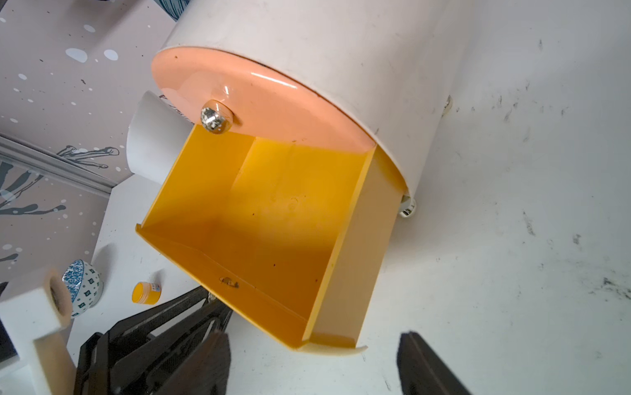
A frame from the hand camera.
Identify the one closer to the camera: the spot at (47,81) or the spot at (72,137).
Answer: The spot at (47,81).
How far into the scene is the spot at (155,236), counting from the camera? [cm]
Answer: 28 cm.
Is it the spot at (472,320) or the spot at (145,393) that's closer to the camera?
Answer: The spot at (145,393).
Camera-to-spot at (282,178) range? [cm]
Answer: 30 cm.
